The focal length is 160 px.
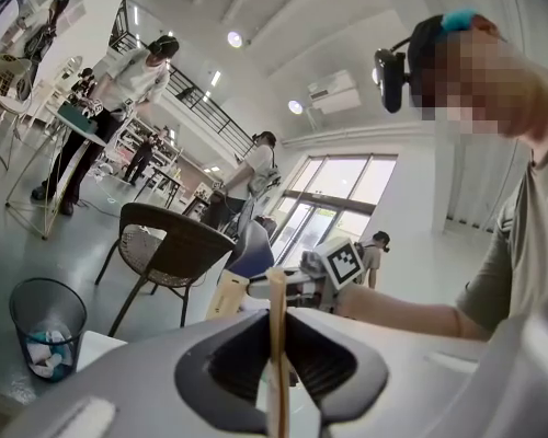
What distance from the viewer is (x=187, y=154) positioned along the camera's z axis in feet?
18.361

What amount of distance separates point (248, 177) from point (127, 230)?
104.2cm

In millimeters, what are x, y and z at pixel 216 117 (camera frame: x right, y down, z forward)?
(-1874, -3363, 4872)

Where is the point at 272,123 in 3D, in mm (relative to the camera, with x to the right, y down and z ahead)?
(-58, -3501, 5611)

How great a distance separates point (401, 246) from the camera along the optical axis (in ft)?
7.643

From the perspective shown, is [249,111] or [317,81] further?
[249,111]

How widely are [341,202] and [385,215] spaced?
1.317 metres

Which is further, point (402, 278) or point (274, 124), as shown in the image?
point (274, 124)

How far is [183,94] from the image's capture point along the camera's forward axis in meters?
4.138

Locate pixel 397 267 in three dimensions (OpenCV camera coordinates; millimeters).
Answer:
(1978, 754, 2215)

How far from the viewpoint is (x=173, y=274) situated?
577mm

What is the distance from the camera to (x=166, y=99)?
370.7 centimetres

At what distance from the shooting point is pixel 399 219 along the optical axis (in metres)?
2.582

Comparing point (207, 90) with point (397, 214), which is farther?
point (207, 90)

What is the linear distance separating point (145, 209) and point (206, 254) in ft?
0.930

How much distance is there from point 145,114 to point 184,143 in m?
1.658

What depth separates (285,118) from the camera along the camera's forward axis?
18.542ft

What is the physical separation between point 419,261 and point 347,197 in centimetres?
229.6

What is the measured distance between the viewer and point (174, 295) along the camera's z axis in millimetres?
1072

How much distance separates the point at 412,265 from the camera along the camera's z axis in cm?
207.2

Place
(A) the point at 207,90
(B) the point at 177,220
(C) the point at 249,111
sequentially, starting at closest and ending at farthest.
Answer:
(B) the point at 177,220, (A) the point at 207,90, (C) the point at 249,111

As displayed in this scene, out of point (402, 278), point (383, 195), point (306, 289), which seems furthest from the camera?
point (383, 195)

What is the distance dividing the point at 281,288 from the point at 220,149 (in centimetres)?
577.5
